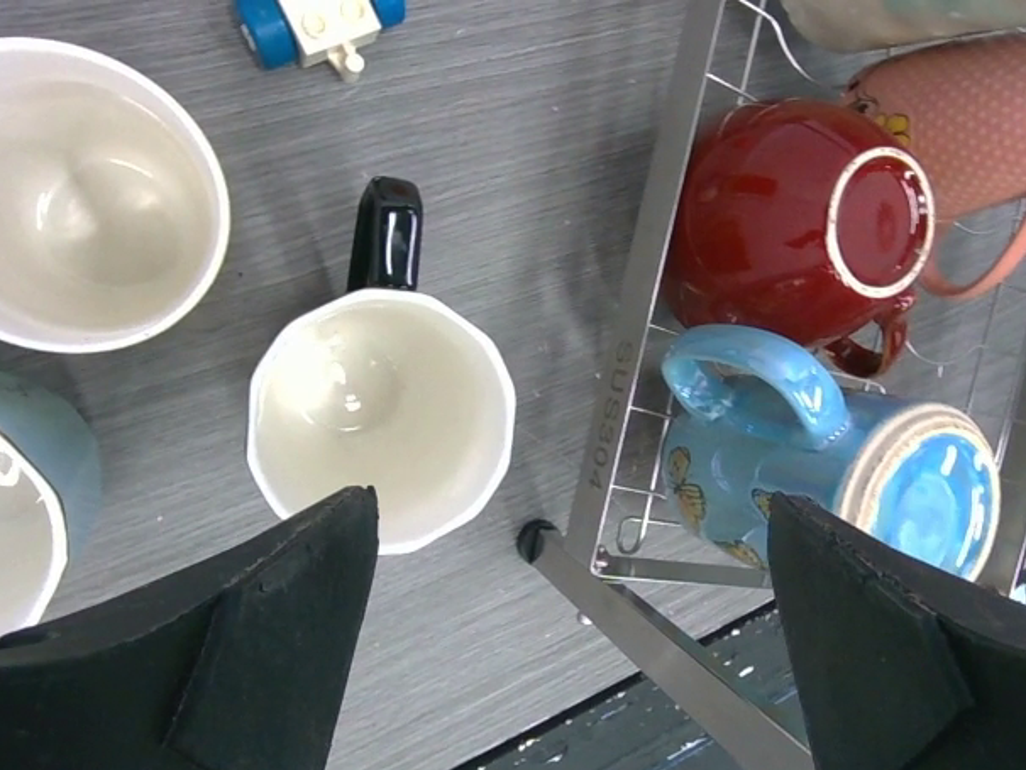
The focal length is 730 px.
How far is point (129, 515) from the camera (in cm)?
30.1
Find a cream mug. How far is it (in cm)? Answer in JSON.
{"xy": [46, 193], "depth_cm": 26.3}
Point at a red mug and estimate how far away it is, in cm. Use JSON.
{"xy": [805, 229], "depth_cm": 26.9}
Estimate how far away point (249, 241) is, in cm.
30.4
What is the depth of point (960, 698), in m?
0.07
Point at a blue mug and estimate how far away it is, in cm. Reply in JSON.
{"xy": [889, 457], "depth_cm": 24.8}
